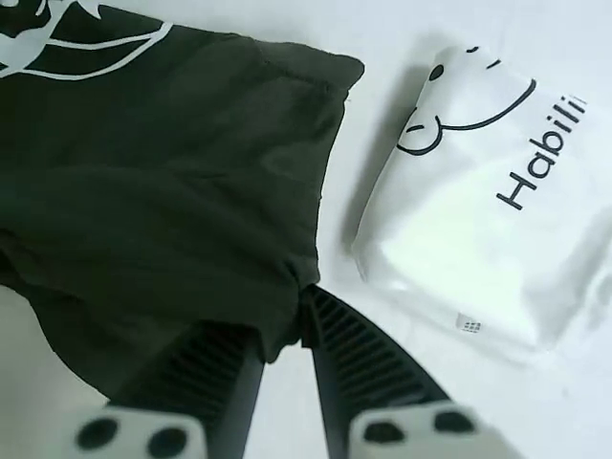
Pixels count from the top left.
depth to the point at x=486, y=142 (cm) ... 23.3
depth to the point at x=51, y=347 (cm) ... 25.2
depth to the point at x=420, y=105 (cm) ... 23.4
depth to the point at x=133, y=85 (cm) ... 21.6
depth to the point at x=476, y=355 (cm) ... 27.7
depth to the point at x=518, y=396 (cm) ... 28.4
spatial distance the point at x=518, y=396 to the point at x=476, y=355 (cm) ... 4.2
